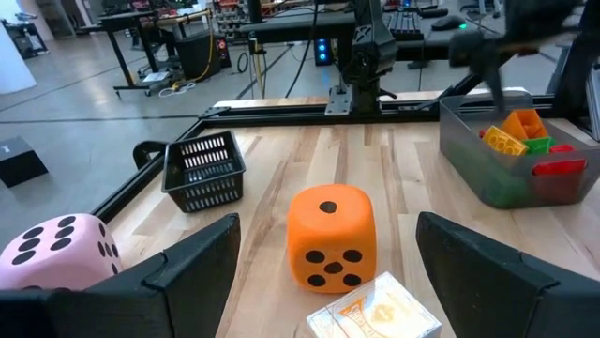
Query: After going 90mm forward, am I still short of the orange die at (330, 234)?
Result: yes
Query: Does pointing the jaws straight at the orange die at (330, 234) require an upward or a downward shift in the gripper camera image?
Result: down
